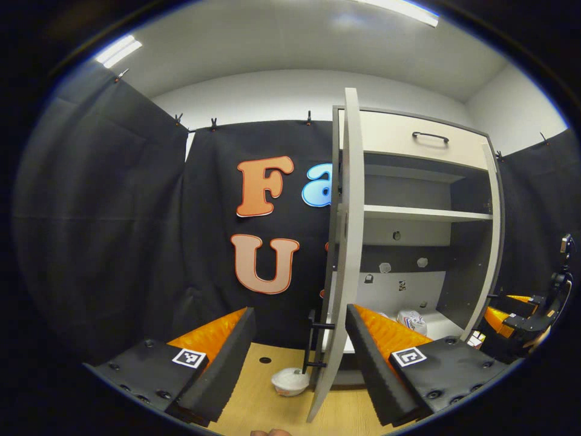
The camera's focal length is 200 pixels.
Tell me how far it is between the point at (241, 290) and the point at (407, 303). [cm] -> About 78.5 cm, straight-line.
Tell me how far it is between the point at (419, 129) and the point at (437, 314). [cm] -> About 81.8 cm, straight-line.
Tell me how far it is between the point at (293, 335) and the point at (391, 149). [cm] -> About 104.1 cm, straight-line.
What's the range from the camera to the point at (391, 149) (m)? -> 0.426 m.
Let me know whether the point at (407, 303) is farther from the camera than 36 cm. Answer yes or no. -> yes
